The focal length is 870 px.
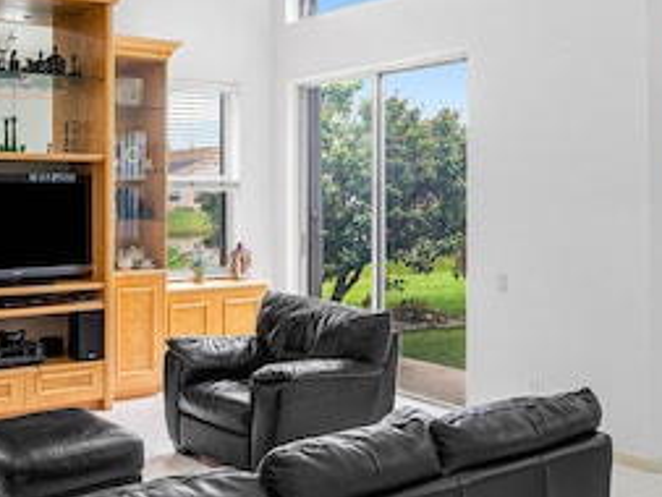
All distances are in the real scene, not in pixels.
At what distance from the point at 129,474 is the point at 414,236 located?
3.36 meters

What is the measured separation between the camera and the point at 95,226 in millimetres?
5691

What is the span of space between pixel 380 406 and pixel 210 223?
286cm

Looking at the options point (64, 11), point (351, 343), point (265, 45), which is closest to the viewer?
point (351, 343)

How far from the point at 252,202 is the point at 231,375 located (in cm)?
255

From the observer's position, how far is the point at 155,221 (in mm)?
6213

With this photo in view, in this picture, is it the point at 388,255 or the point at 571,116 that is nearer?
the point at 571,116

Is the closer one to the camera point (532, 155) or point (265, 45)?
point (532, 155)

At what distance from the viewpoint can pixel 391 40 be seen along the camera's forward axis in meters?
6.29

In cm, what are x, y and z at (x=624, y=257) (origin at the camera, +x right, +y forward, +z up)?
(156, 507, -4)

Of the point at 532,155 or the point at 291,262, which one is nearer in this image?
the point at 532,155

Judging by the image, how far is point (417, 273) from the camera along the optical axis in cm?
646

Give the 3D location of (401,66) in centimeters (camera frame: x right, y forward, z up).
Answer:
(48, 633, 132)

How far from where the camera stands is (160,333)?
613cm

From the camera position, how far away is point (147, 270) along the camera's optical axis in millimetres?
6122

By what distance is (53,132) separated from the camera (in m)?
5.71

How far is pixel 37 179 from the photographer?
543 cm

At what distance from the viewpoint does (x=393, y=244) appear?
659cm

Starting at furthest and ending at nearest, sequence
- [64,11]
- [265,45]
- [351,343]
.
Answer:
[265,45] > [64,11] > [351,343]

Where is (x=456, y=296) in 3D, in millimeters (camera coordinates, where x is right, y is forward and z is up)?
(820, 6150, -318)

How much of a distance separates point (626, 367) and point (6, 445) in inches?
132

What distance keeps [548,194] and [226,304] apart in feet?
8.15

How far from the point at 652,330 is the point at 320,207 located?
9.68 ft
